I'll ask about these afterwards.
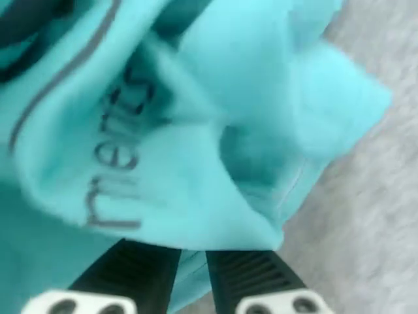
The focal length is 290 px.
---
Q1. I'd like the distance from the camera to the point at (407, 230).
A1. 15.8 centimeters

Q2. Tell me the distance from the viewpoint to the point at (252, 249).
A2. 9.7 centimeters

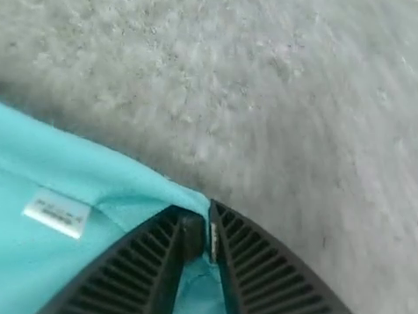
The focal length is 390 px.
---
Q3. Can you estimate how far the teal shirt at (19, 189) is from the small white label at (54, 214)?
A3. 1.3 centimeters

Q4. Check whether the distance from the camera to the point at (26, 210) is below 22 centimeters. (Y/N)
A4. Y

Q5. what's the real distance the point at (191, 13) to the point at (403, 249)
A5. 14.4 centimeters

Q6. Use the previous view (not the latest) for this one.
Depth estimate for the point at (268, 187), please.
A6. 12.6 centimeters

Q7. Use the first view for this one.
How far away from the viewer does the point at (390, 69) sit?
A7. 14.5 centimeters

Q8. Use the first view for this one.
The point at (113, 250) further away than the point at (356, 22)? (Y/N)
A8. N

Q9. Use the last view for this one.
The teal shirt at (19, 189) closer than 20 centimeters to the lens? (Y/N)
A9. Y

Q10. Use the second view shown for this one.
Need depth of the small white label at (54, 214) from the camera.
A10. 12.3 centimeters

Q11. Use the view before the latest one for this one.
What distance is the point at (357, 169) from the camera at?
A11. 14.7 centimeters

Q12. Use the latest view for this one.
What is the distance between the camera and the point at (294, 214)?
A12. 16.6 centimeters

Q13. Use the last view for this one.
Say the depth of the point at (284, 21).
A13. 18.4 centimeters

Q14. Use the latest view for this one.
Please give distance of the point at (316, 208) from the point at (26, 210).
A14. 11.2 centimeters

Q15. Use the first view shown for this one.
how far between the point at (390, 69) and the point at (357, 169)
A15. 5.2 centimeters

